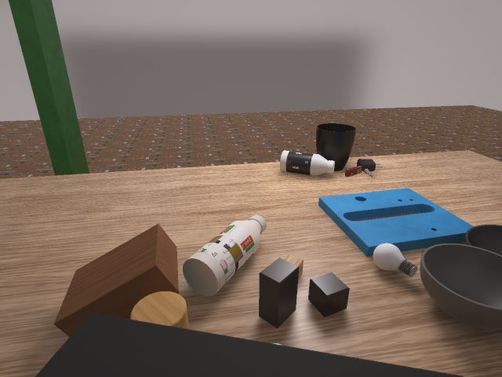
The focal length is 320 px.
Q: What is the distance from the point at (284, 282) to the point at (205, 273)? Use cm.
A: 10.0 cm
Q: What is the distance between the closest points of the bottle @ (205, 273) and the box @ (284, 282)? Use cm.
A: 5.3 cm
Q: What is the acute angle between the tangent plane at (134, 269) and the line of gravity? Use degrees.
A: 63°
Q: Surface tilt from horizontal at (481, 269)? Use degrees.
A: 65°
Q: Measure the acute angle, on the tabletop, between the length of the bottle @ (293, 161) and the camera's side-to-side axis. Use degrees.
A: 22°
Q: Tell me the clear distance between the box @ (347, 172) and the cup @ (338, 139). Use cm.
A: 2.6 cm
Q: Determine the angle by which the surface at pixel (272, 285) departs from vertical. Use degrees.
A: 1°
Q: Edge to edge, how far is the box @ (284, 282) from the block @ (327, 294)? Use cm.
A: 2.3 cm
